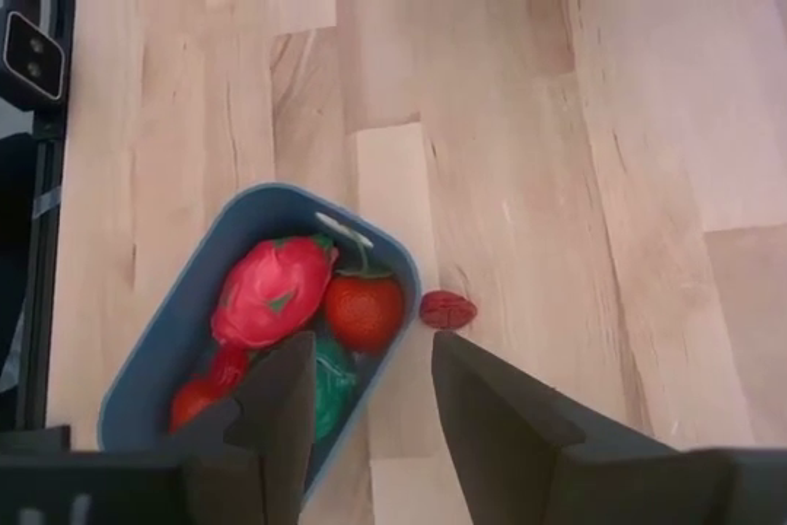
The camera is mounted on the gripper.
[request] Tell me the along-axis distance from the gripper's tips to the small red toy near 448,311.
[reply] 13.3 cm
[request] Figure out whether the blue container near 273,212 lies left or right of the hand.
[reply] Left
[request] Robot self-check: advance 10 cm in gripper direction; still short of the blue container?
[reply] Yes
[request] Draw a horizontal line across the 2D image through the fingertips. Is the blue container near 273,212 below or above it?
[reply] Above
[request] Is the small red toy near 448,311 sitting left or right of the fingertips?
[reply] Right
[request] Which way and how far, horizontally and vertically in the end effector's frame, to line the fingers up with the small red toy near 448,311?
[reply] Right 4.9 cm and down 5.7 cm
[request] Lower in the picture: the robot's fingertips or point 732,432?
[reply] Point 732,432
